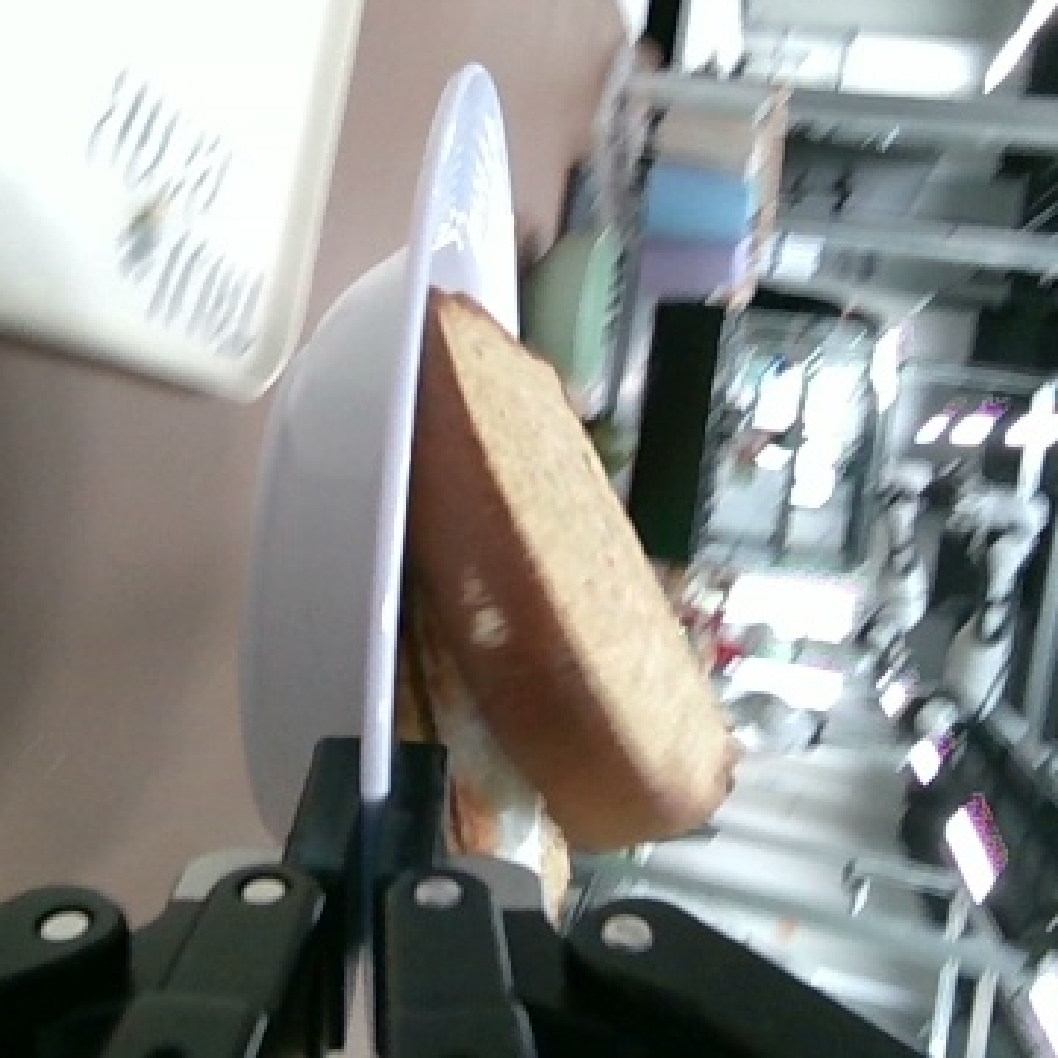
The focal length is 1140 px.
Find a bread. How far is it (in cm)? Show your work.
Location: (542, 595)
Endpoints: (423, 362), (652, 835)
Size in the image = sqrt((652 - 423)^2 + (835 - 362)^2) = 526 px
Real size: about 8.1 cm
Distance from the camera = focal length * real size / size in the image = 1140 * 8.1 / 526 = 17.6 cm
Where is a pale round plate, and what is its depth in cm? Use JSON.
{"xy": [333, 483], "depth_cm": 16.9}
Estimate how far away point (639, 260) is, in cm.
120.6
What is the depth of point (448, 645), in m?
0.171
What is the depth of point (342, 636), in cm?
16.1
